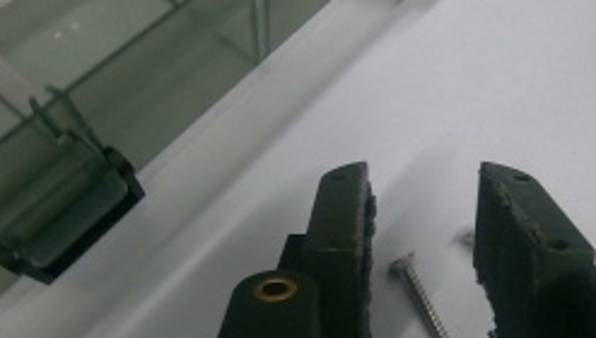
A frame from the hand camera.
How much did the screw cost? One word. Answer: Unknown
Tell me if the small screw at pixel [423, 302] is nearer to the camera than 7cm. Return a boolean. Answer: False
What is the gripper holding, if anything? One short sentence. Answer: The gripper isn't holding anything.
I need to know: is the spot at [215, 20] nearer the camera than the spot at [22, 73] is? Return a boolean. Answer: True
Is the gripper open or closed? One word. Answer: Open
